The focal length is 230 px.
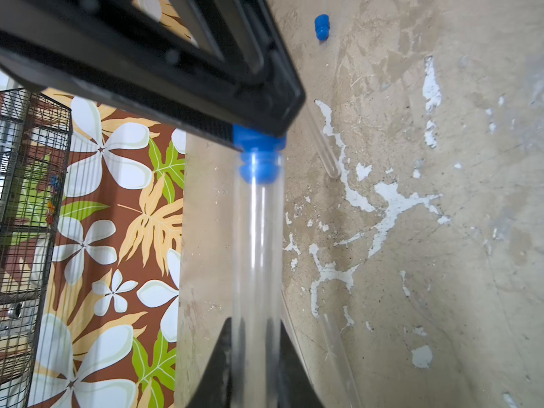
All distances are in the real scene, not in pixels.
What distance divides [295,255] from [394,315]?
0.12 meters

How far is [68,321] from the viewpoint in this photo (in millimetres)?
466

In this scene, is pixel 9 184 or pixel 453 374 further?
pixel 9 184

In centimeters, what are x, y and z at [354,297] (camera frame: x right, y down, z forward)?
(7.4, 8.0, 21.8)

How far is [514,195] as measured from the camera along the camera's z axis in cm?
14.8

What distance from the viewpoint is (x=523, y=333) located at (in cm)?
14.0

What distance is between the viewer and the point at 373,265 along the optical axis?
0.21 meters

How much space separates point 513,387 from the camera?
0.14 meters

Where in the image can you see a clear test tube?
[257, 247]

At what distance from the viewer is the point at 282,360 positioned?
2.66 inches

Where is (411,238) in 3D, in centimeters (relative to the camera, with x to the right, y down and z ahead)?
(10.7, 2.5, 18.7)

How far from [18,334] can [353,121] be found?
57.2 centimetres

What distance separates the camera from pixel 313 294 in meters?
0.25

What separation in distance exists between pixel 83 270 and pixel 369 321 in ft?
1.97

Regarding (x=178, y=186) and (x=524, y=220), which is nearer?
(x=524, y=220)

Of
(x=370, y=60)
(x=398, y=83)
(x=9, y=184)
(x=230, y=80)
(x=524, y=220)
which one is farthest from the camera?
(x=9, y=184)

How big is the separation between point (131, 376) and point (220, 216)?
1.434 feet

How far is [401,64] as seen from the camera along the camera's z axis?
205 millimetres
